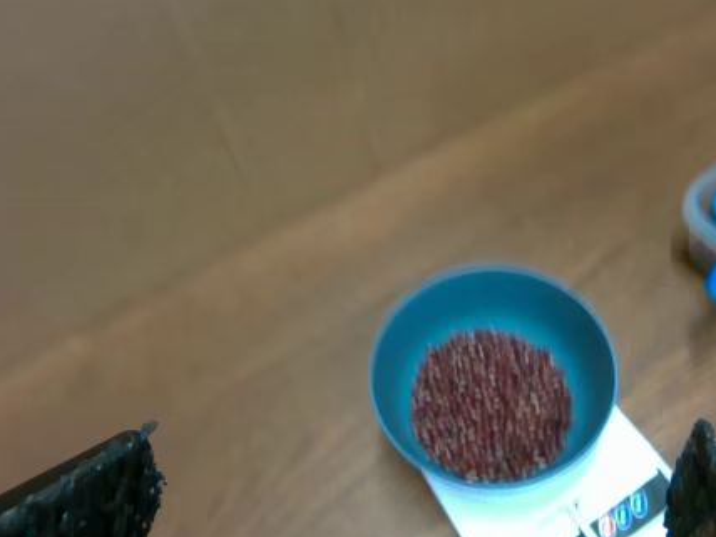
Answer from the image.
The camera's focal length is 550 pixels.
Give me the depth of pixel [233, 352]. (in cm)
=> Around 54.3 cm
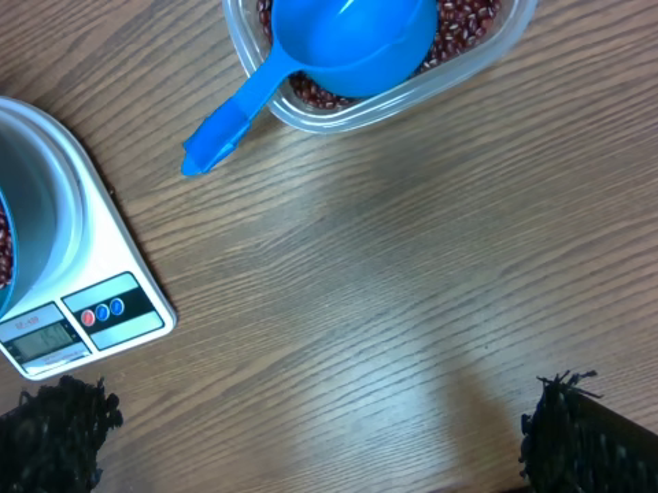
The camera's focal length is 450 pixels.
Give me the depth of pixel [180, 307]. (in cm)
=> Around 36.9 cm
